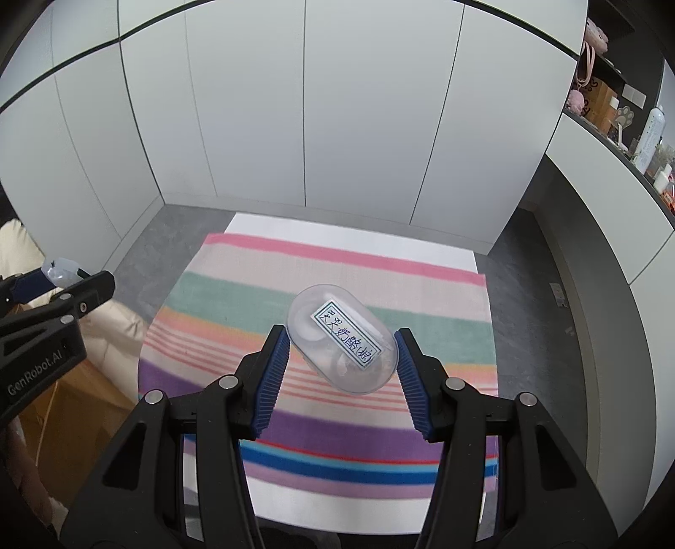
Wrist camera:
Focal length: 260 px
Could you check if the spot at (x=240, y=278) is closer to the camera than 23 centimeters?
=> nope
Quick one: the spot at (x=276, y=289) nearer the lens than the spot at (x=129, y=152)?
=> yep
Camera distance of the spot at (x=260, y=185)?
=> 106.8 centimeters
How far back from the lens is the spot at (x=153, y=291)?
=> 90.0 centimeters
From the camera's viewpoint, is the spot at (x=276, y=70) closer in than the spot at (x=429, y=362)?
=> nope
